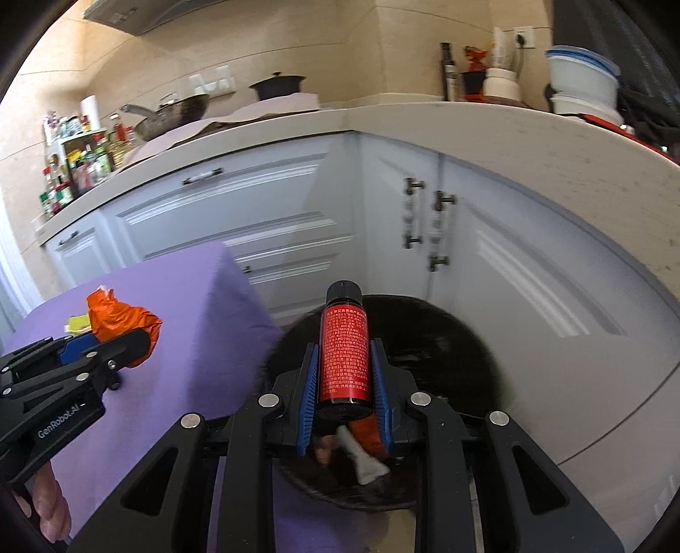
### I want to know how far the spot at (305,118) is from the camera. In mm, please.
about 536 mm

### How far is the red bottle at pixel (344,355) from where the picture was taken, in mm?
about 105 mm

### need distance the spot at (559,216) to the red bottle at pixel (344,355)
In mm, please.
about 189 mm

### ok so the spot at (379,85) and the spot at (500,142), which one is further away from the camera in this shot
the spot at (379,85)

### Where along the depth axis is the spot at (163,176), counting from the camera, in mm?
about 531 mm

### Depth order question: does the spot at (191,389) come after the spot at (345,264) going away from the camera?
no

